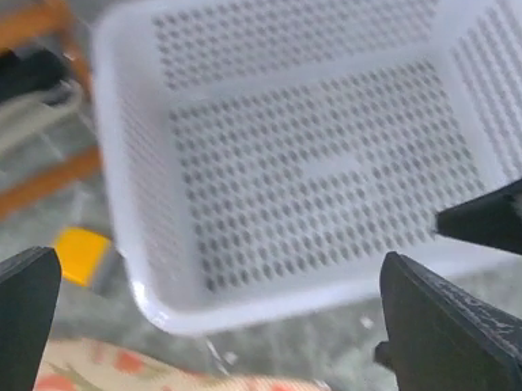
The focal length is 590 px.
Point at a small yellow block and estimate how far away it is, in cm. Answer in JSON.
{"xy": [82, 249], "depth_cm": 47.0}
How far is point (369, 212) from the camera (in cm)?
50.4
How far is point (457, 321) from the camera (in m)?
0.097
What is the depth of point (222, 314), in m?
0.367
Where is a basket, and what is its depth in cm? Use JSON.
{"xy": [335, 94], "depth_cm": 54.7}
